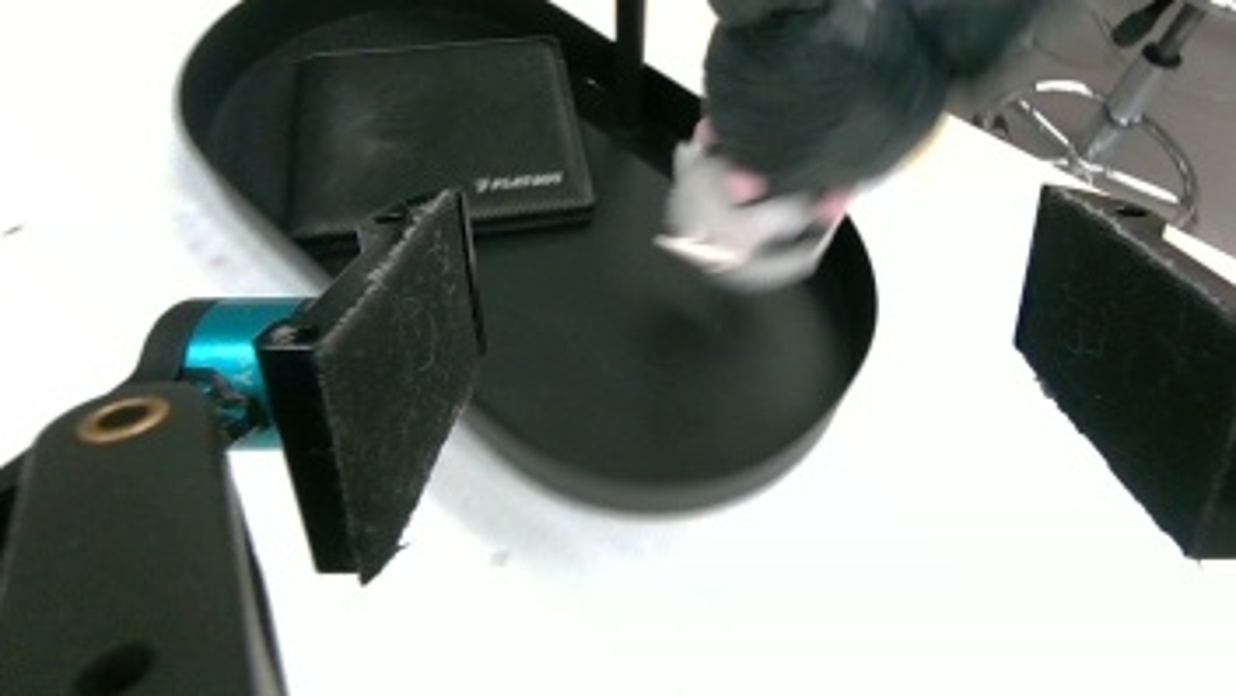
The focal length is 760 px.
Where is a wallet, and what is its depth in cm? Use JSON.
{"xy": [425, 120], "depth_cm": 30.9}
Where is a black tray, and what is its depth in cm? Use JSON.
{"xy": [660, 382], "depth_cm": 27.0}
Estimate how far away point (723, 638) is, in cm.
22.5
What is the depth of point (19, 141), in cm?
30.3
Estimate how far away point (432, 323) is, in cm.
9.4
